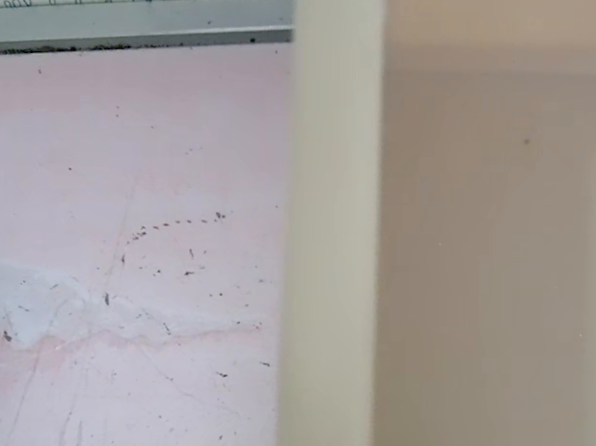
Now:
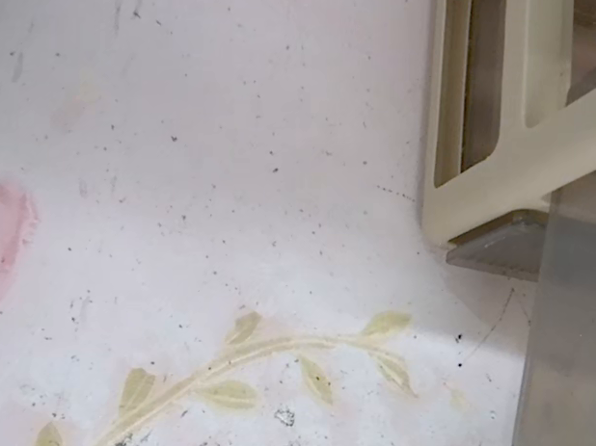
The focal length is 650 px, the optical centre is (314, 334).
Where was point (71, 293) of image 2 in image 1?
out of view
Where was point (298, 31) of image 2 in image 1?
[229, 416]
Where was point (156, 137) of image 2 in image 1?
out of view
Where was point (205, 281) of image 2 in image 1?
out of view
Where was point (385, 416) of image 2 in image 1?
out of view
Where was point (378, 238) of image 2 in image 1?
out of view
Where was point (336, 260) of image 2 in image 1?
out of view
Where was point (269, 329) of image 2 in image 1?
out of view
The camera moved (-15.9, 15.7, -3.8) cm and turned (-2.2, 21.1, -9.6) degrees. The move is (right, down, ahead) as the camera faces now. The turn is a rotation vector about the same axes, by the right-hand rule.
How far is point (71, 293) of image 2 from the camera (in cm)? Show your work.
Match in image 1: out of view, so can't triangulate
Depth by eye ~ 28.8 cm
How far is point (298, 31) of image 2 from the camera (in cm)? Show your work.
Match in image 1: (229, 416)
Lens distortion: small, but non-square pixels can throw off triangulation
Depth by eye ~ 33.7 cm
